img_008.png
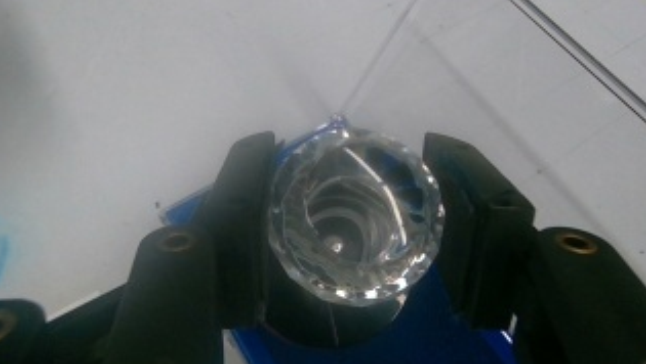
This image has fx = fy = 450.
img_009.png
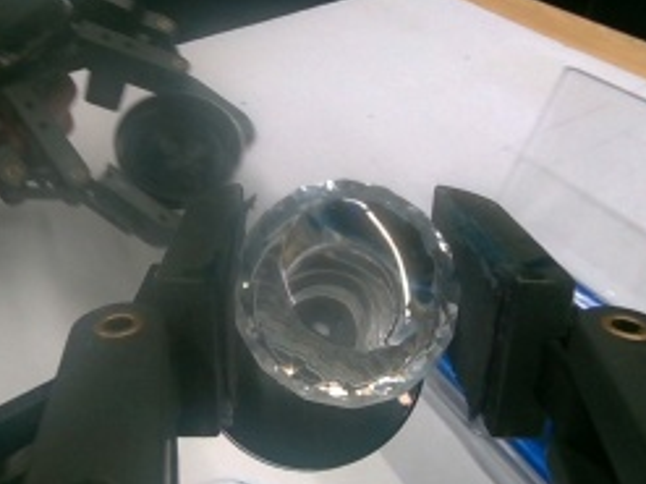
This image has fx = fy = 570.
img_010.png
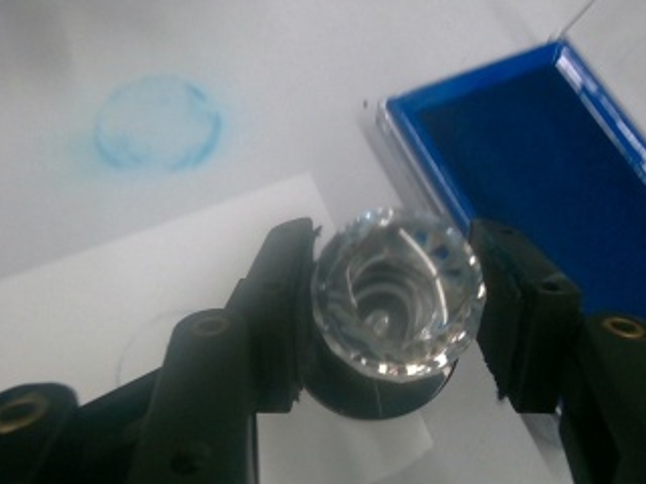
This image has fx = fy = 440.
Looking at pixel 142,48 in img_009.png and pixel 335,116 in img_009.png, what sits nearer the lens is pixel 142,48 in img_009.png.
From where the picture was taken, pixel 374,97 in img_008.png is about 22 centimetres away.
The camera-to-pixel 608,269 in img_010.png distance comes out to 14 centimetres.
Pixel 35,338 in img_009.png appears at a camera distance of 27 centimetres.
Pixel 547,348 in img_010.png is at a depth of 7 centimetres.
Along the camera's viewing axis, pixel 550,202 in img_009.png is 28 centimetres out.
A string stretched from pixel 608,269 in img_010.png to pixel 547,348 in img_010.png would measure 9 centimetres.
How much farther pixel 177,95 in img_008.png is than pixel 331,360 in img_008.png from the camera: 5 centimetres.
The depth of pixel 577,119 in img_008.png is 23 centimetres.
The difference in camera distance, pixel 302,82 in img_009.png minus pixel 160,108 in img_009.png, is 21 centimetres.
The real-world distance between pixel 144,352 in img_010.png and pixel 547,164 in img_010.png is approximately 15 centimetres.
